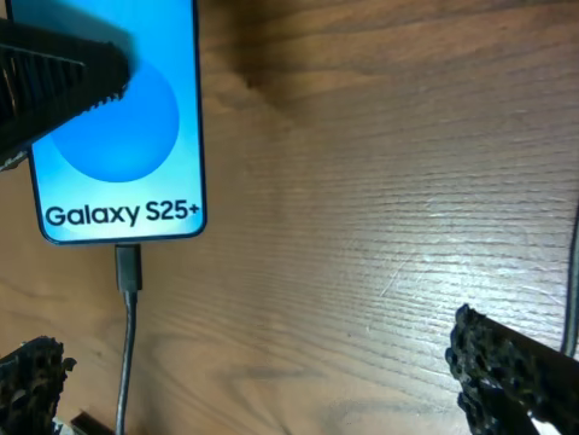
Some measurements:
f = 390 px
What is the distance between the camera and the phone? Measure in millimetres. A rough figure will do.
That's 170 mm.
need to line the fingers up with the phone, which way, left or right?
Hmm, left.
